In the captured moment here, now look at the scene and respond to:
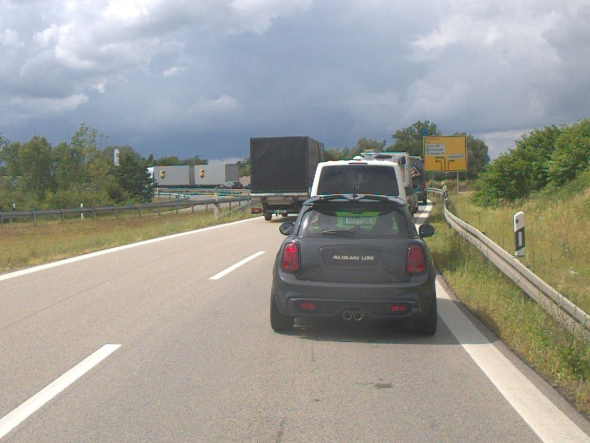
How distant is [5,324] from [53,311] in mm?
1079

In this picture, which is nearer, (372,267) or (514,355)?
(514,355)

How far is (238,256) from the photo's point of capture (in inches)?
749

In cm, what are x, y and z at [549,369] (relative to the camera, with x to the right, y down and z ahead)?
(213, 118, 746)

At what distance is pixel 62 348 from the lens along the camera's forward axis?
8298 mm

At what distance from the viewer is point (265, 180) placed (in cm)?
3419

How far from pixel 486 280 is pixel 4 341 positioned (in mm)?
7636

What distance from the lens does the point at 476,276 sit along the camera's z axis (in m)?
13.8

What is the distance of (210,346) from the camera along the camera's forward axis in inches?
328

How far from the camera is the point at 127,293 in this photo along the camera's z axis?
12397mm

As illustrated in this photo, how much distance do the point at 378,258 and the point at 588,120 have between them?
155 ft

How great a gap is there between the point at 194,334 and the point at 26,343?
5.47 feet

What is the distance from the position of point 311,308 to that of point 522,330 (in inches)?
86.2

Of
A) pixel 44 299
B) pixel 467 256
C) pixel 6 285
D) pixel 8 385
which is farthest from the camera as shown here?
pixel 467 256

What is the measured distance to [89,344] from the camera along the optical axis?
839cm

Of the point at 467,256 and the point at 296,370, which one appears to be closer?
the point at 296,370

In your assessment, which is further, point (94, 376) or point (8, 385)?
point (94, 376)

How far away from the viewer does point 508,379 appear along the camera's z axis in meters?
7.13

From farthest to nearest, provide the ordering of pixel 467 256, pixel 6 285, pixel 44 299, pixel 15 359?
pixel 467 256 → pixel 6 285 → pixel 44 299 → pixel 15 359

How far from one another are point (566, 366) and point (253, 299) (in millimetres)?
5554

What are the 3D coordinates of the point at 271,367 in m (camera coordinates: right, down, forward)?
(-0.20, 1.19, 7.54)

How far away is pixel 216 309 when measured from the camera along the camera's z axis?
35.3 feet

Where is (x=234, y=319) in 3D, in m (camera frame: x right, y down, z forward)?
(-0.70, 1.08, 10.12)
